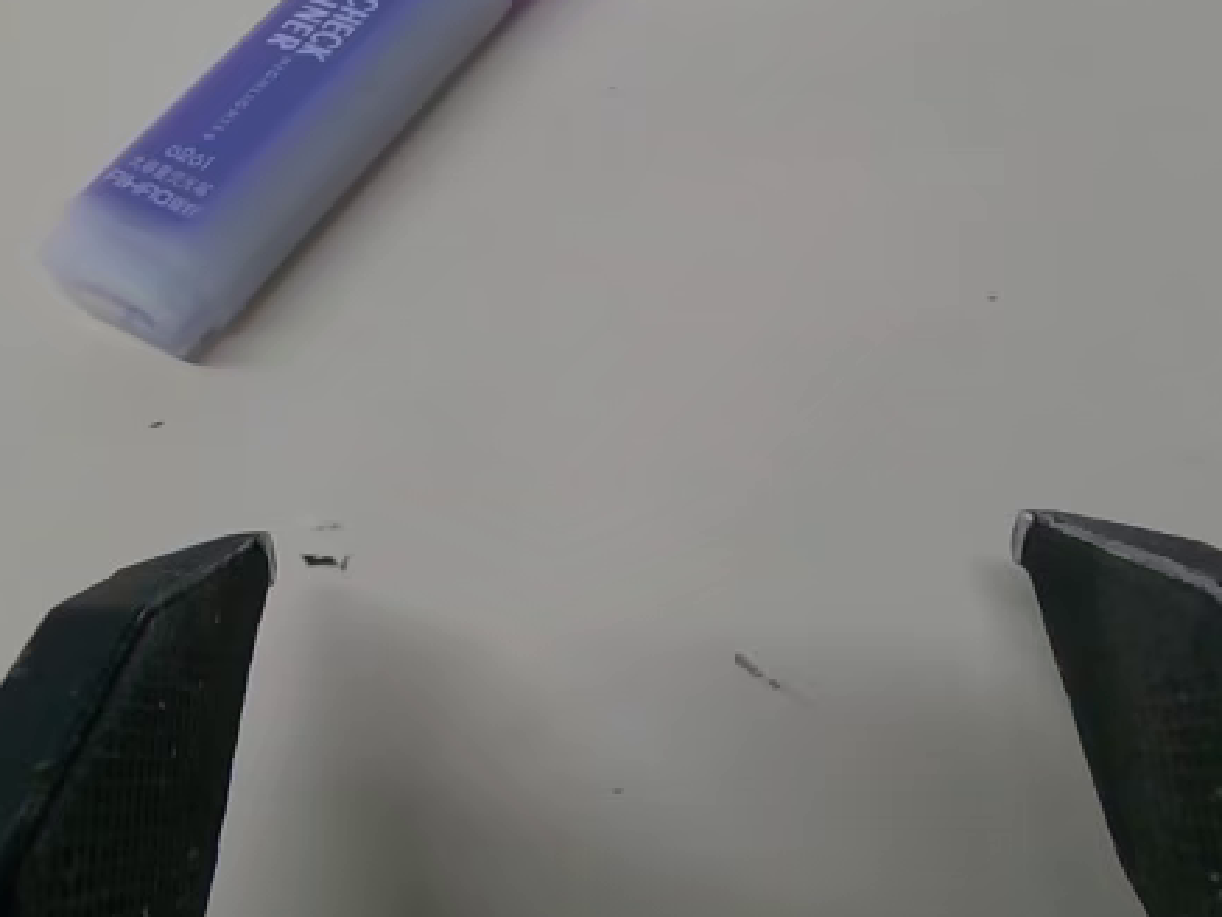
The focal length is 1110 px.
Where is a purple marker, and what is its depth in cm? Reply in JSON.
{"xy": [205, 205], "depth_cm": 14.2}
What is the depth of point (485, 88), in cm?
17.6
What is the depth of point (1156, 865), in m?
0.080
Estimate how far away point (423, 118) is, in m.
0.172
